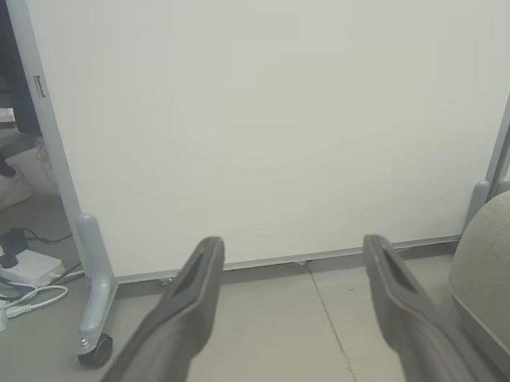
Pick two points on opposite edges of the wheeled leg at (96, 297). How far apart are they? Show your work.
True span ≈ 26.6 cm
Edges: (96, 367), (97, 223)
Span in the image = √((97 − 96)² + (367 − 223)²) = 144 px
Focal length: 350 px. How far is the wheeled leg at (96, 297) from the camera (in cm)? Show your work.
Depth = focal length × true span / span in the image = 350 × 26.6 / 144 = 64.7 cm
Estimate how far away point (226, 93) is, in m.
0.639
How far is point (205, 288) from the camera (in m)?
0.084
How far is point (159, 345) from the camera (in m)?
0.068
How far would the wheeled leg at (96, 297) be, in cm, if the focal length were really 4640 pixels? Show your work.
Depth = focal length × true span / span in the image = 4640 × 26.6 / 144 = 857.1 cm
